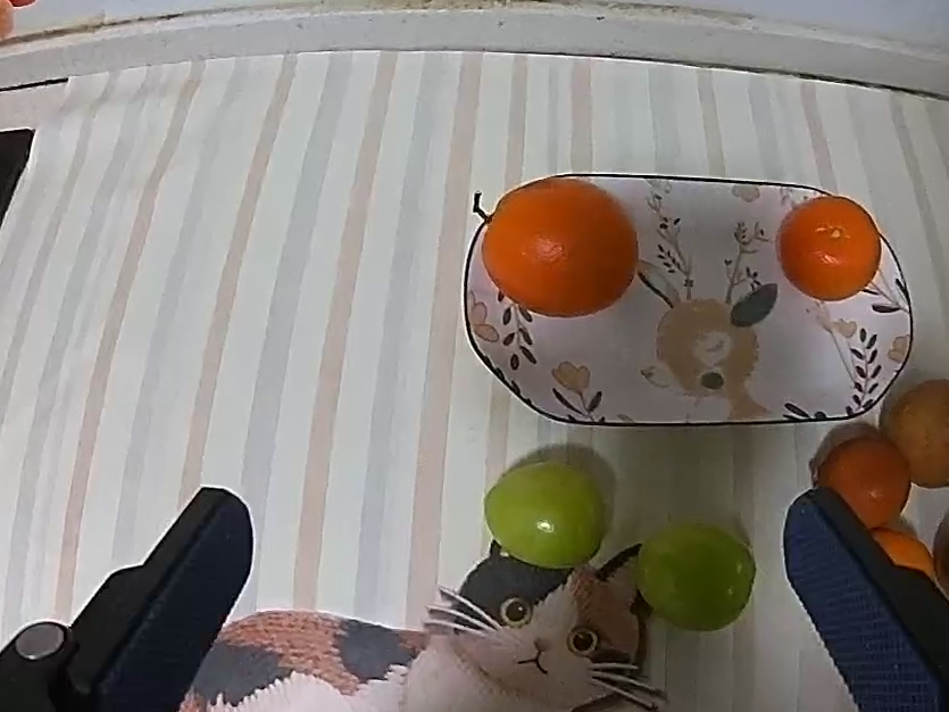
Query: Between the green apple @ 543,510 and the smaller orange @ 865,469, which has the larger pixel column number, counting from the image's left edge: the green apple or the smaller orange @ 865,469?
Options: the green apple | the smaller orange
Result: the smaller orange
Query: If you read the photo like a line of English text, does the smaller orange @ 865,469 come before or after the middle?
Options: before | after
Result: after
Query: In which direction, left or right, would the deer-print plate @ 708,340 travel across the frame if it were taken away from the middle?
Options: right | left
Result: right
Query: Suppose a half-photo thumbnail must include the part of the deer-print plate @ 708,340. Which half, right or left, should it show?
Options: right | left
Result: right
